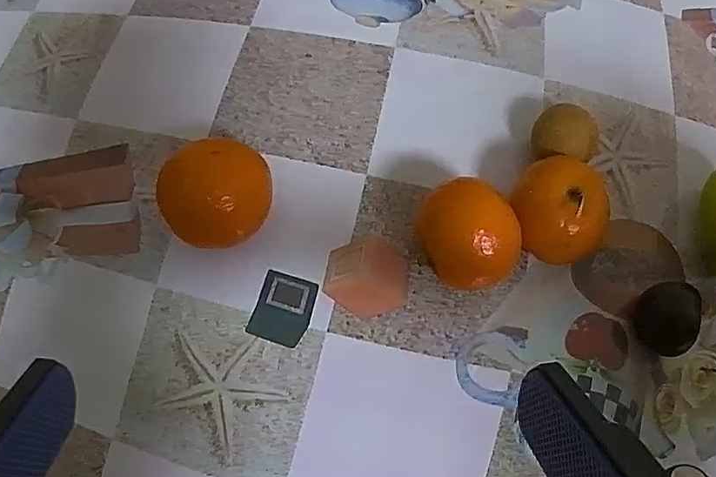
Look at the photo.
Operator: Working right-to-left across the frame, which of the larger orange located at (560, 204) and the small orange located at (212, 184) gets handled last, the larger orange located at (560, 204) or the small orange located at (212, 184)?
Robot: the small orange
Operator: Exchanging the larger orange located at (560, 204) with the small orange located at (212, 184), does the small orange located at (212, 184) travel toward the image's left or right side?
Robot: right
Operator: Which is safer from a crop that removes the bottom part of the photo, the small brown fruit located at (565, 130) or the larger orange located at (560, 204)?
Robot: the small brown fruit
